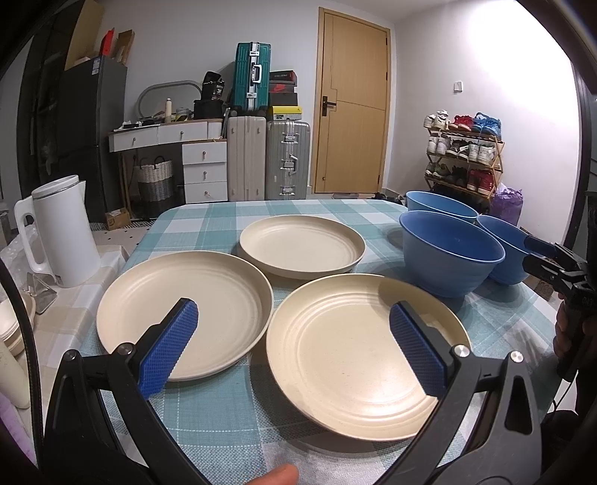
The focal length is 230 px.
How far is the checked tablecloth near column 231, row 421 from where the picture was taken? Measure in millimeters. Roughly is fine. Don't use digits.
one hundred thirty-eight millimetres
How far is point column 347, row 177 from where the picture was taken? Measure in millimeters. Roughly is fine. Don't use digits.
two thousand nine hundred six millimetres
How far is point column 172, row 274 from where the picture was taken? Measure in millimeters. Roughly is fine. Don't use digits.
three hundred two millimetres
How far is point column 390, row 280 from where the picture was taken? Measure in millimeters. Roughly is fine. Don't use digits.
two hundred eighty-eight millimetres
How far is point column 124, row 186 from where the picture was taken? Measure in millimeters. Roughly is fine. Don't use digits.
one thousand eight hundred fifteen millimetres
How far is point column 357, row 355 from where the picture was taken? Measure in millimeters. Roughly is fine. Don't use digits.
two hundred three millimetres
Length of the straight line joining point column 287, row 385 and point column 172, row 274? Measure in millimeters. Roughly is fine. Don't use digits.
two hundred thirty-six millimetres
